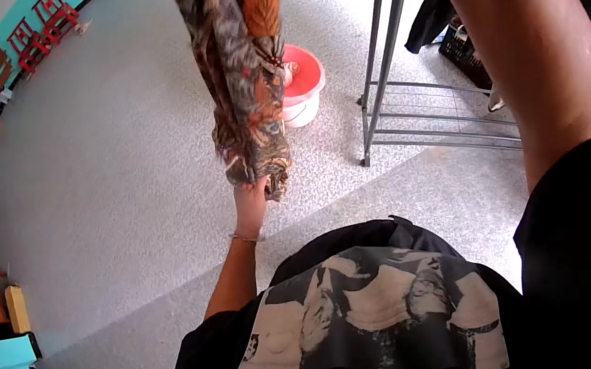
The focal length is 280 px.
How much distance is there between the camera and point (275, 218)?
144.0cm

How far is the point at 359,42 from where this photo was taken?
64.69 inches

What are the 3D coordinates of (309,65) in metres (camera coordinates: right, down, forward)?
(0.060, -0.580, 1.285)

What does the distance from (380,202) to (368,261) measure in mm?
1178

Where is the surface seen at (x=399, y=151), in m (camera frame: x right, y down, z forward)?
(0.551, -0.181, 1.422)

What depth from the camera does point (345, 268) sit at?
26.5 cm

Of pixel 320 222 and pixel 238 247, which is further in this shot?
pixel 320 222

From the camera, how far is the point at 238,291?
1.382 ft

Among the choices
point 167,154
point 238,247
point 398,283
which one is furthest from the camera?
point 167,154

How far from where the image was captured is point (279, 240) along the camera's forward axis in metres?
1.425

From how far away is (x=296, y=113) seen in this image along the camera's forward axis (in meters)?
1.250

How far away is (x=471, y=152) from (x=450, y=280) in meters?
1.481

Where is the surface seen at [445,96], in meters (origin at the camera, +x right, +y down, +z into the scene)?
(0.887, -0.546, 1.463)

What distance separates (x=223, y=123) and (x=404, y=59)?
1.572m

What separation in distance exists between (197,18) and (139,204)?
5.543 ft

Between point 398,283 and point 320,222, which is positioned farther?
point 320,222

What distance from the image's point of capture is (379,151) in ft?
4.689

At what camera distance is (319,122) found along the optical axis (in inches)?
59.56

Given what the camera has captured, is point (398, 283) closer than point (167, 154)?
Yes

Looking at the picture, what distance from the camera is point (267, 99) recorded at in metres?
0.274

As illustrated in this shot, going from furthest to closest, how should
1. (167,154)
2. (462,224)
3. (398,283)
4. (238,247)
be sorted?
(167,154) > (462,224) > (238,247) > (398,283)

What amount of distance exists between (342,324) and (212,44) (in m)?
0.245

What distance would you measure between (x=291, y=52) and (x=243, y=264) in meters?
1.224
